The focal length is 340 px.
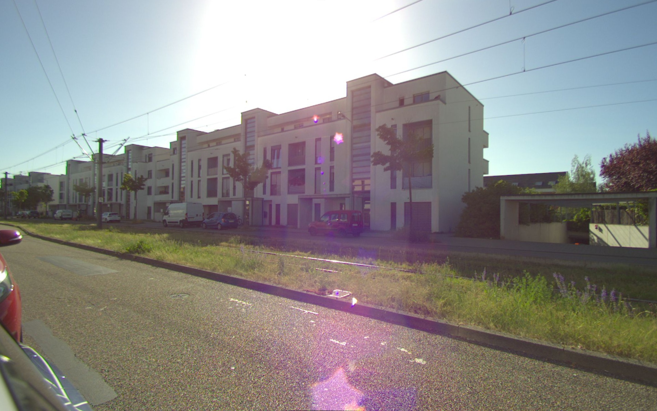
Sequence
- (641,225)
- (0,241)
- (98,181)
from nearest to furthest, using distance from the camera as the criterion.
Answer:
(0,241) → (641,225) → (98,181)

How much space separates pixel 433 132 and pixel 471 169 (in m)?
8.24

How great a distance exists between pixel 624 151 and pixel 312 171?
24933 mm

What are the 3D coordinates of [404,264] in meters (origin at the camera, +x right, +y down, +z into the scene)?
(2.34, 1.69, 9.92)

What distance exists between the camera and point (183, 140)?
51107mm

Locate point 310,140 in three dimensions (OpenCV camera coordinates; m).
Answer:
(-1.26, -6.14, 33.86)

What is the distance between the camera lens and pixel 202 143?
162 ft

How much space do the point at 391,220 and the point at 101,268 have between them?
73.6 feet

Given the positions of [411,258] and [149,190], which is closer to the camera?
[411,258]

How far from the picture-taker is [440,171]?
1009 inches

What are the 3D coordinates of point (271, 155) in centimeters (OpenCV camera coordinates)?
(-566, -522, 3759)

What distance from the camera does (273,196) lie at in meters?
37.5

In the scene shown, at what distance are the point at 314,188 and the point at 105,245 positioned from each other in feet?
72.9

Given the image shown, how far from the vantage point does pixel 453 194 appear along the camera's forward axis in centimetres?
2773

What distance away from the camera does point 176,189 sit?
1991 inches

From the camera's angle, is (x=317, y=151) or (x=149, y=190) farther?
(x=149, y=190)

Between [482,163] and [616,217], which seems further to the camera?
[482,163]

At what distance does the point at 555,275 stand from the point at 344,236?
1412cm

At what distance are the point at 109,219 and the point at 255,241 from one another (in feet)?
130

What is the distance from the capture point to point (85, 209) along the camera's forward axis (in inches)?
2686

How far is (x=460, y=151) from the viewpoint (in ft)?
96.3

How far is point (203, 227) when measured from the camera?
105ft

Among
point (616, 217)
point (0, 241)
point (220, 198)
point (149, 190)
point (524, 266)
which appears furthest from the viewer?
point (149, 190)
